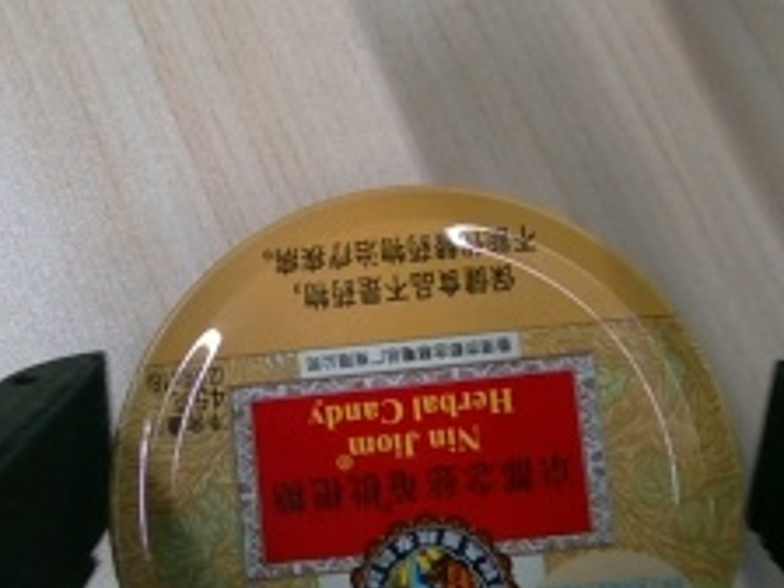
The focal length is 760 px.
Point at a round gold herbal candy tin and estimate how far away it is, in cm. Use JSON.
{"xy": [425, 495], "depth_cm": 8.4}
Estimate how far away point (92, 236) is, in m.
0.109
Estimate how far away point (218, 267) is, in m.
0.086
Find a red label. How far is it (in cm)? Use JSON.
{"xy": [376, 456], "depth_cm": 8.4}
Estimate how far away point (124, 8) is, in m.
0.112
